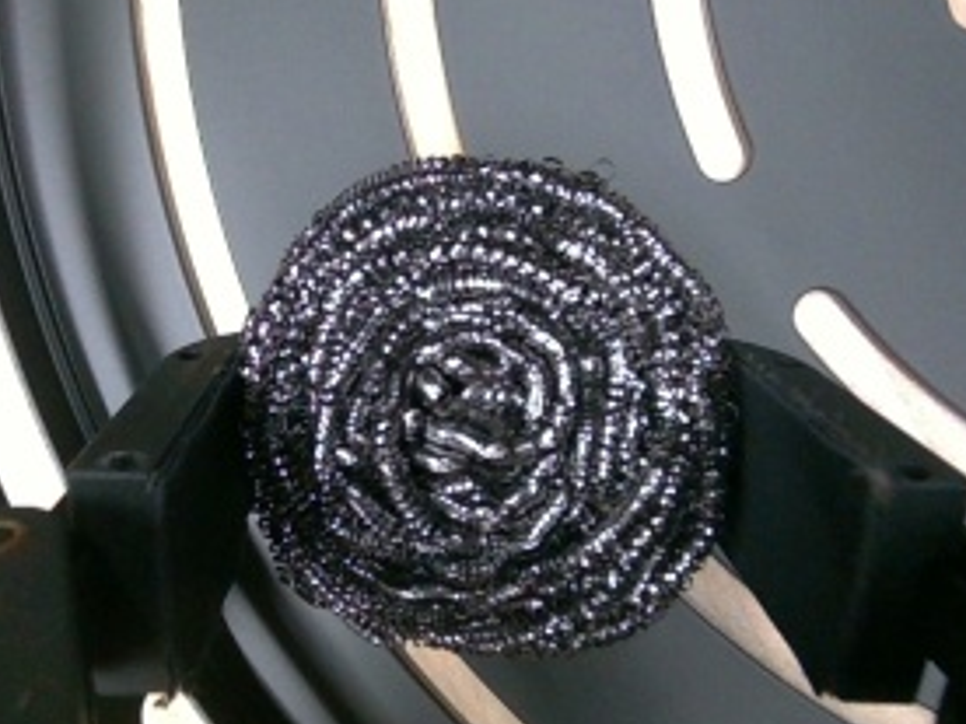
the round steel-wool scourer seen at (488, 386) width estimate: 4.7 cm
